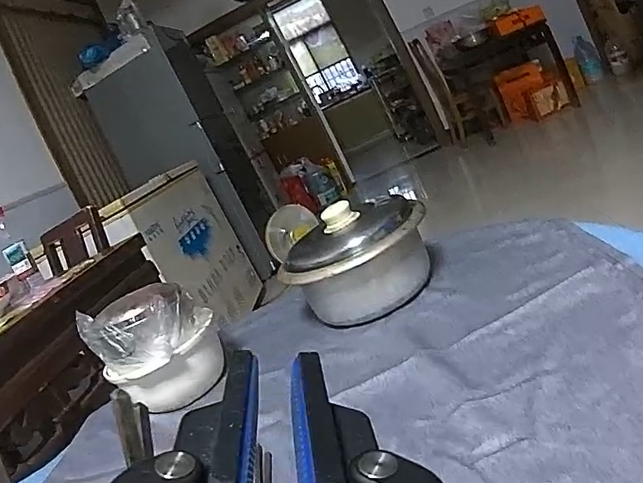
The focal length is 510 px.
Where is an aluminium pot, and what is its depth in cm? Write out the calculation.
Position in the image: (362, 266)
Edges: (278, 271), (428, 254)
Size in pixels = √((428 - 278)² + (271 - 254)²) = 151 px
True size ≈ 20.3 cm
Distance from the camera = focal length × true size / size in pixels = 510 × 20.3 / 151 = 68.6 cm
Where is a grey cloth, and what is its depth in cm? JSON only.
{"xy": [542, 359], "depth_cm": 39.9}
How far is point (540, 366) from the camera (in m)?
0.394
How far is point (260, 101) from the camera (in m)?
4.989
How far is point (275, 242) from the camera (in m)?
2.894
